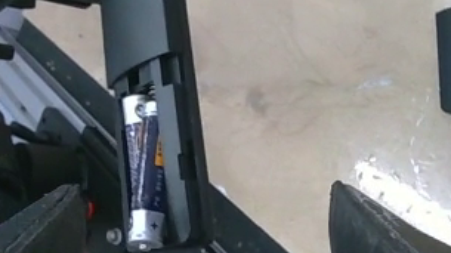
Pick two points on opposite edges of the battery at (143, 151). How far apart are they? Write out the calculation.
True size ≈ 4.6 cm
Endpoints: (142, 95), (147, 248)
Size in the image = √((147 − 142)² + (248 − 95)²) = 153 px
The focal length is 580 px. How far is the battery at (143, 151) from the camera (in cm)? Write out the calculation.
Distance from the camera = focal length × true size / size in the image = 580 × 4.6 / 153 = 17.4 cm
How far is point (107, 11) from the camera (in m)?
0.19
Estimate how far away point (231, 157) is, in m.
0.41
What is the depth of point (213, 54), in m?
0.44
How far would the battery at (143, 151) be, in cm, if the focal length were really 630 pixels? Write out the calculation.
Distance from the camera = focal length × true size / size in the image = 630 × 4.6 / 153 = 18.9 cm
